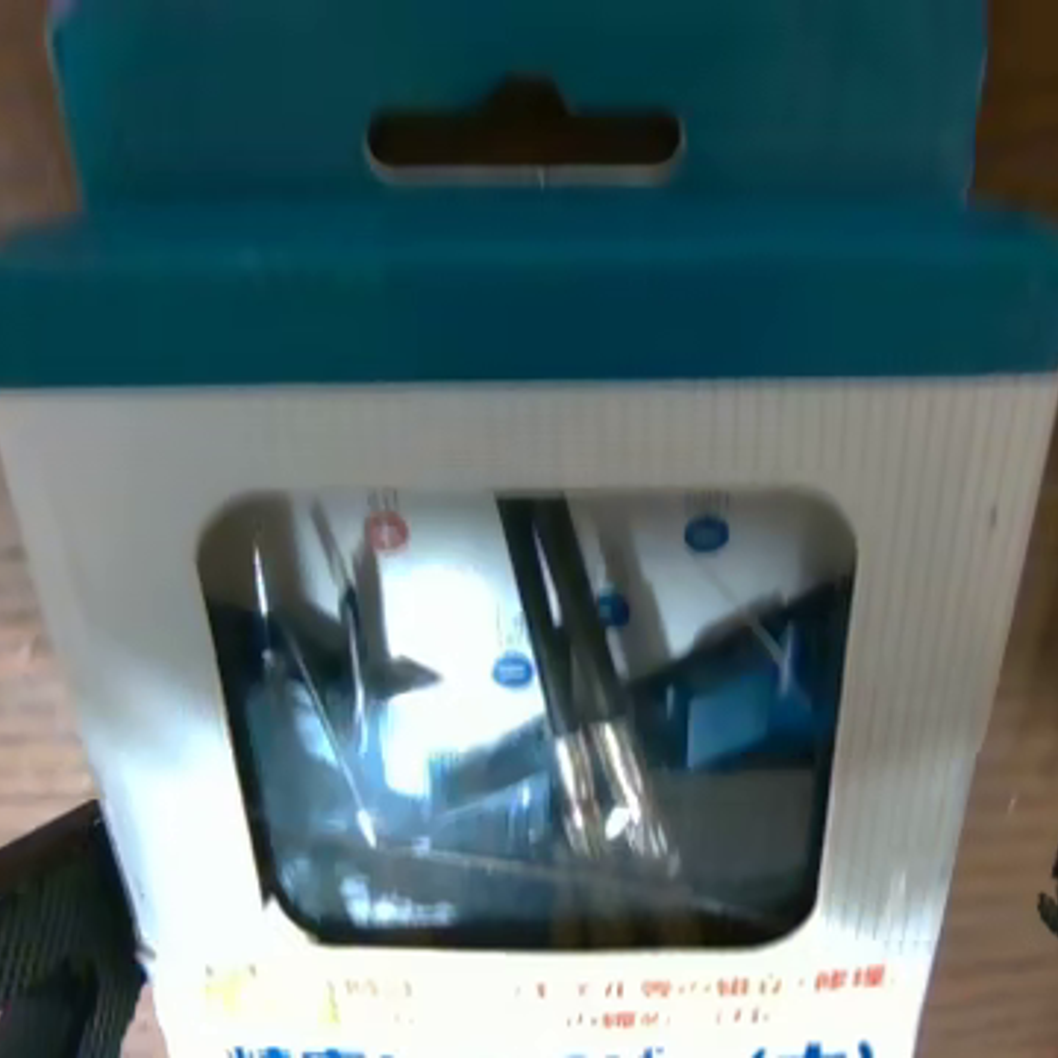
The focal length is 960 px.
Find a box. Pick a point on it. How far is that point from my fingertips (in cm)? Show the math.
Where the fingertips would meet: at (588, 874), depth ≈ 9.5 cm
Box: at (512, 383), depth ≈ 6.5 cm
Forward = object depth - fingertip depth = 6.5 - 9.5 = -3.0 cm
Right of the fingertips ≈ -0.5 cm
Down from the fingertips ≈ -4.4 cm
Total distance = √(forward² + right² + down²) = √((-3.0)² + (-0.5)² + (-4.4)²) = 5.3 cm
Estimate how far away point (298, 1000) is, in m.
0.09
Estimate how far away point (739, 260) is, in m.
0.06
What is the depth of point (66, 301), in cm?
6.3
